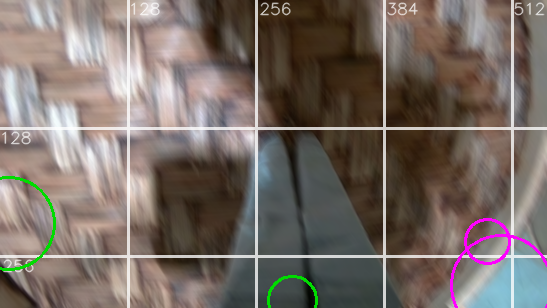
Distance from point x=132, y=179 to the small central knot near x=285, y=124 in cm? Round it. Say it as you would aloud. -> six centimetres
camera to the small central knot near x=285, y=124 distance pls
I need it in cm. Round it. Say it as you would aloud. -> thirteen centimetres
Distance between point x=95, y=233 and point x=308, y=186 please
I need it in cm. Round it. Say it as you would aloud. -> nine centimetres
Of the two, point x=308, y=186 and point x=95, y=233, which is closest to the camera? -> point x=308, y=186
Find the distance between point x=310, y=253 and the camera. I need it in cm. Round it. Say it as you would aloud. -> eight centimetres
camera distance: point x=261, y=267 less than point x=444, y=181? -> yes
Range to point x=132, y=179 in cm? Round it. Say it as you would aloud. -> thirteen centimetres
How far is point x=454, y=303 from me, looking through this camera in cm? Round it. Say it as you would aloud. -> seventeen centimetres
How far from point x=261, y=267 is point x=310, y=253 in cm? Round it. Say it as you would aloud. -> one centimetre
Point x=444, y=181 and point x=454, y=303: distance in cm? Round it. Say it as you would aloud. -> seven centimetres
